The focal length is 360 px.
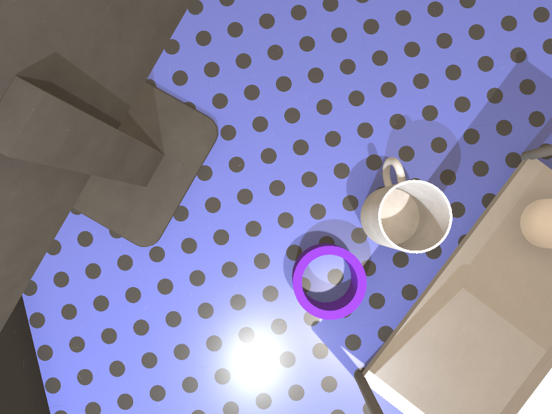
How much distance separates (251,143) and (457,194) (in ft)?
1.042

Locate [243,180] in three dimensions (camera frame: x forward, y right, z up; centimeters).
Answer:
(54.2, -4.8, 4.0)

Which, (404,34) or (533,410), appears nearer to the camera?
(533,410)

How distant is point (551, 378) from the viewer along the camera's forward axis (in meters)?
0.273

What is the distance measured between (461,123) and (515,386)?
0.387 meters

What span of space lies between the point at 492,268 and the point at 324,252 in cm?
24.9

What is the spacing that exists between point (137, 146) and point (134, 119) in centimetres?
11.7

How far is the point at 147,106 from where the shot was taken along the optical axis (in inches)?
21.17

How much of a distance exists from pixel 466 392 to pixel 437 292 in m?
0.148

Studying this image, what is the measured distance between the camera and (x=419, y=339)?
51.8cm

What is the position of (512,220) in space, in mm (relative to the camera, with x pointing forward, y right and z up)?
(520, 342, -19)

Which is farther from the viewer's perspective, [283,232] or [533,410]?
[283,232]

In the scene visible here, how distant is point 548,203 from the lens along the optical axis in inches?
18.91

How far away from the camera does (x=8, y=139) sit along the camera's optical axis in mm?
265

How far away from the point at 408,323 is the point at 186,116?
444 millimetres

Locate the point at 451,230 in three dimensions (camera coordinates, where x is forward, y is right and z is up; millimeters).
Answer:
(534, 261, -35)

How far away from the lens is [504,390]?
1.684ft

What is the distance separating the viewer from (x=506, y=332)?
51.6 cm

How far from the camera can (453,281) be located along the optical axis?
51.9 cm

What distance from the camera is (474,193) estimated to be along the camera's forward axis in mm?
535
